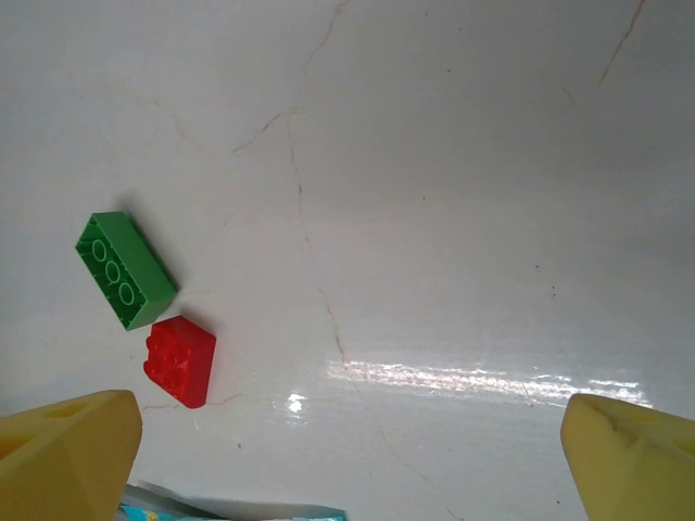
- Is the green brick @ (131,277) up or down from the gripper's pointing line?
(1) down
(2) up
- 1
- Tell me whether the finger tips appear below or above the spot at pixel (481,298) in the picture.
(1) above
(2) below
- 2
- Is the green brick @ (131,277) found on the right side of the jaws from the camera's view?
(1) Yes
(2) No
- 2
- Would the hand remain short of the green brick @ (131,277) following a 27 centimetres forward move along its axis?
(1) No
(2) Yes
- 1
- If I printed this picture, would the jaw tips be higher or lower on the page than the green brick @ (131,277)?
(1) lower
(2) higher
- 1
